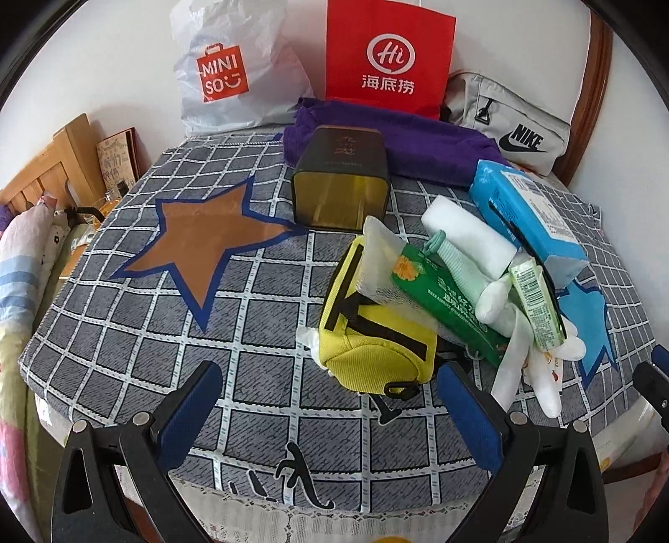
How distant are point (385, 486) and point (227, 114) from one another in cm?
52.3

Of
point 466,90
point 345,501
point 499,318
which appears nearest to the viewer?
point 345,501

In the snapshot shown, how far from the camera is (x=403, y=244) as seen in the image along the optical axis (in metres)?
0.183

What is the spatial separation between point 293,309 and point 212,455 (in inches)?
4.53

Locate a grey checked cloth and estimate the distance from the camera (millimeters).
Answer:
(125, 309), 171 millimeters

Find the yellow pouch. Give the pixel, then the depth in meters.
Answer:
(368, 334), 0.134 meters

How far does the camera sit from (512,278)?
0.155 metres

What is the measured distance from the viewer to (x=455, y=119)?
0.406 m

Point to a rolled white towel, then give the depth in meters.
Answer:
(468, 238), 0.174 meters

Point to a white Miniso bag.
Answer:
(225,70)

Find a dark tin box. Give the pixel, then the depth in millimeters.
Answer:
(343, 183), 193 millimeters

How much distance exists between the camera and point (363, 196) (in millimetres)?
201

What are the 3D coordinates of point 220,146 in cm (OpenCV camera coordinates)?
(-17.6, -23.0, 33.8)

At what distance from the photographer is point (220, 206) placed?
24.9cm

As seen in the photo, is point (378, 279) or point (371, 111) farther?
point (371, 111)

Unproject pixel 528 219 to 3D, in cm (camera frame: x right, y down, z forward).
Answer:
(19.1, -6.9, 18.7)

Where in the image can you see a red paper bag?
[388, 58]

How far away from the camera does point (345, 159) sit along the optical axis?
0.645 feet

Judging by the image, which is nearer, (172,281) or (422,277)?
(422,277)

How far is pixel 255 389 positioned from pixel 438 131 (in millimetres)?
517

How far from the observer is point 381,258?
16.0cm

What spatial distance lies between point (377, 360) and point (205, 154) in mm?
385

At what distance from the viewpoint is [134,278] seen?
0.190 m
